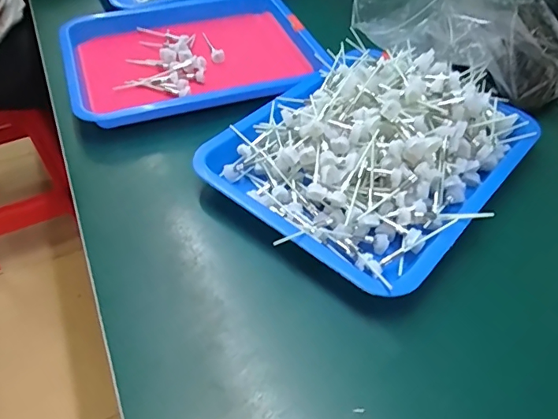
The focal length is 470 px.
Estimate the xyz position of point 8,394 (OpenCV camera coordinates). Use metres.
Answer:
(-0.642, 0.438, 1.124)

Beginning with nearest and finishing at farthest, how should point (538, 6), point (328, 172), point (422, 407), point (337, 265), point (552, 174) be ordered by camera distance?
point (422, 407) → point (337, 265) → point (328, 172) → point (552, 174) → point (538, 6)

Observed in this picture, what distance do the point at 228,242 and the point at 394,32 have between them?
0.365m

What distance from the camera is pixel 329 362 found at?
0.378 meters

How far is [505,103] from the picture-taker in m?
0.556

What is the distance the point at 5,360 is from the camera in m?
1.184

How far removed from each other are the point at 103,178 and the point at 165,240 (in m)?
0.123

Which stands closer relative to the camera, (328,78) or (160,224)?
(160,224)

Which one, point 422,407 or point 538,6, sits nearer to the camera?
point 422,407

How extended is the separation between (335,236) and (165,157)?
229 mm

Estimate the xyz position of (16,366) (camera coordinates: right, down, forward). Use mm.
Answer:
(-647, 388, 1170)

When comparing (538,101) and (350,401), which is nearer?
(350,401)

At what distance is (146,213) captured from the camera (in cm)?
50.7

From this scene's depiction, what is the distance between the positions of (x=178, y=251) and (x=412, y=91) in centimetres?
28.9

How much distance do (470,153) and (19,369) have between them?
45.72 inches

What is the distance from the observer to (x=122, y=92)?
0.623 metres

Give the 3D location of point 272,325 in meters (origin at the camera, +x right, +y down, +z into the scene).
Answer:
(-0.006, 0.099, 0.404)

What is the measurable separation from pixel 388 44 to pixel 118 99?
361mm

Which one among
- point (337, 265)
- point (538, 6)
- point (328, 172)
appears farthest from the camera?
point (538, 6)

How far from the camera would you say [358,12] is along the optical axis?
0.669m

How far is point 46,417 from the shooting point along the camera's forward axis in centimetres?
109.8

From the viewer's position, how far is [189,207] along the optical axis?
0.501 metres

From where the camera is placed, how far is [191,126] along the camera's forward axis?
57.8cm
